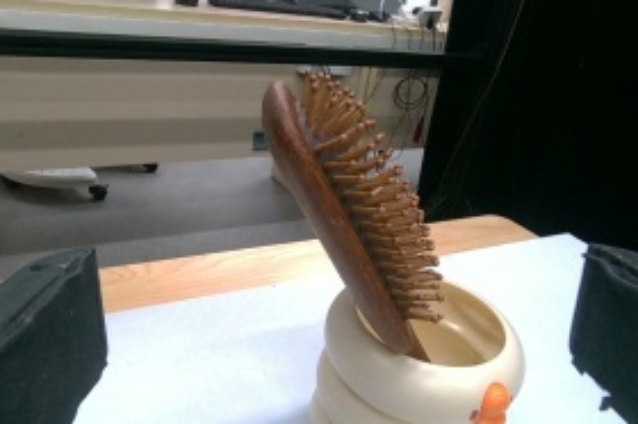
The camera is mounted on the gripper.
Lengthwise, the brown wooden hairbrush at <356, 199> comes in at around 10.6 centimetres.
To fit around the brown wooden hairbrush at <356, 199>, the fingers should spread 4.2 centimetres.
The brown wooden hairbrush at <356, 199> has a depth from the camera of 18.5 centimetres.
